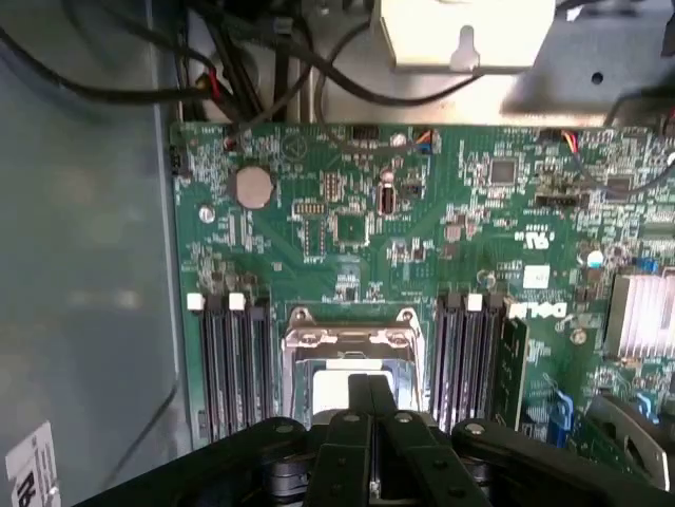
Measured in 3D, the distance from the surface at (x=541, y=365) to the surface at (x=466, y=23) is 18 centimeters.
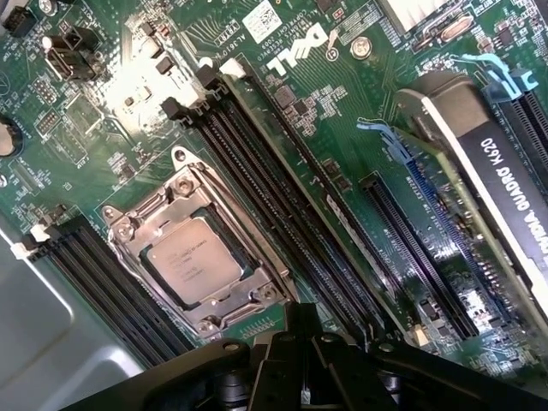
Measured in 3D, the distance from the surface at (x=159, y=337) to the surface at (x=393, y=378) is 15 centimeters.
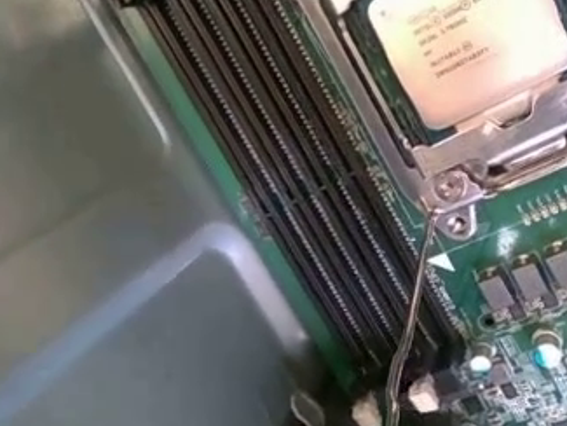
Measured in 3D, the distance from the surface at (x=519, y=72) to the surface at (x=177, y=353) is 11 centimeters.
